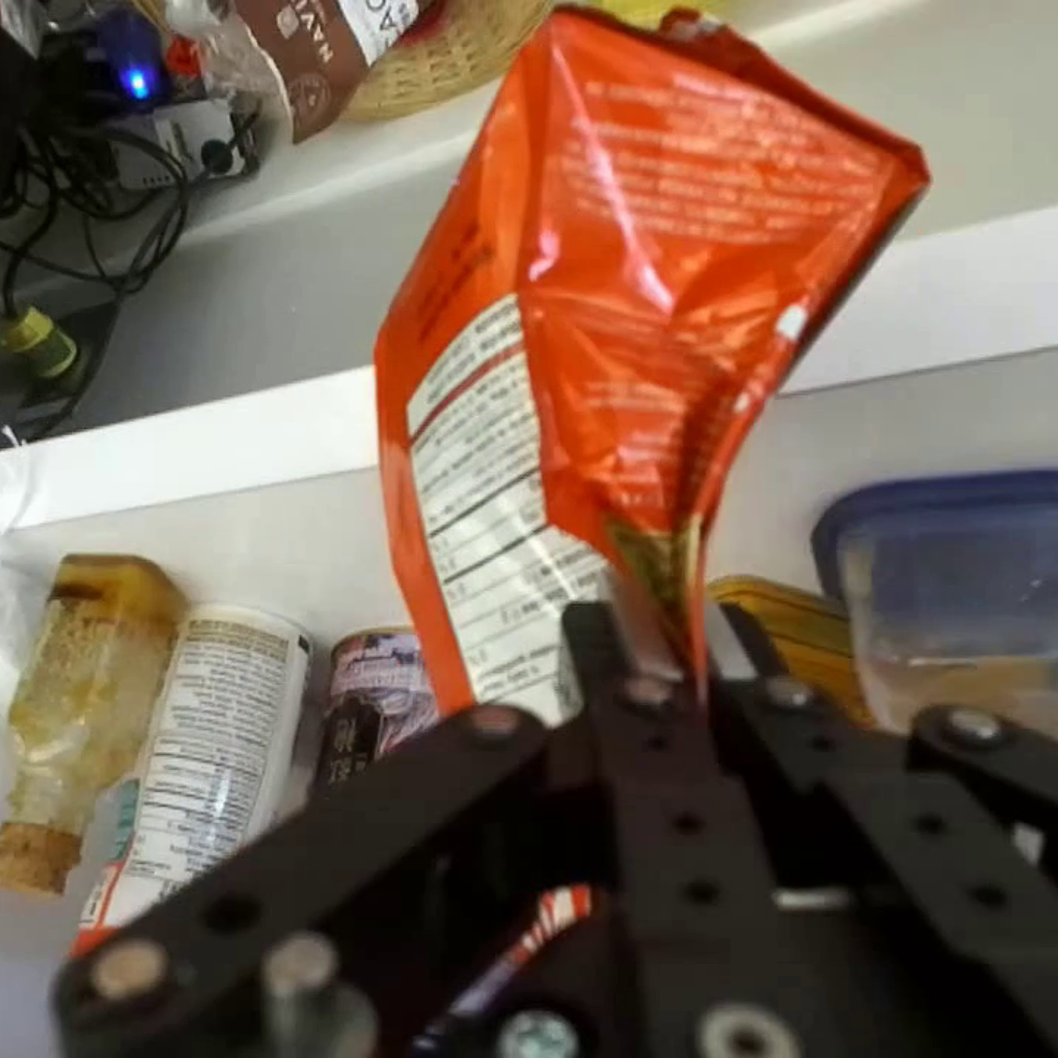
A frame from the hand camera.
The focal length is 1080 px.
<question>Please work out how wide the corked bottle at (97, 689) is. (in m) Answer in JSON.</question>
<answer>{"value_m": 0.048}</answer>
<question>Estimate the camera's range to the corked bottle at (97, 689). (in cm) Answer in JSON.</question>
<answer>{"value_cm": 37.7}</answer>
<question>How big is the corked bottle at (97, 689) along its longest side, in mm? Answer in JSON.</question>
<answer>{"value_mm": 119}</answer>
